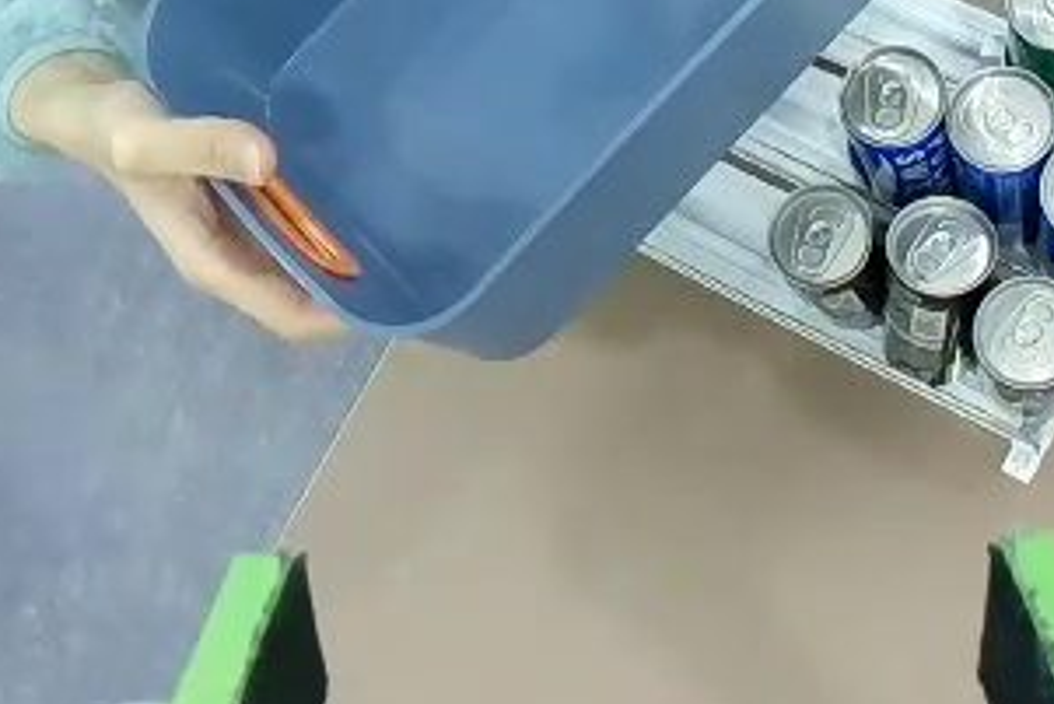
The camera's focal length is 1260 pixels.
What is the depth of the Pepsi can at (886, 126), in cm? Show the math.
Real size ≈ 4.6 cm
Edges: (846, 130), (944, 122)
Size in pixels = sqrt((944 - 846)^2 + (130 - 122)^2) = 98 px
Distance from the camera = focal length * real size / size in pixels = 1260 * 4.6 / 98 = 59.1 cm
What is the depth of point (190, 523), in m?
1.773
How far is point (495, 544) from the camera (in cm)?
71.9
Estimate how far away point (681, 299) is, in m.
0.730
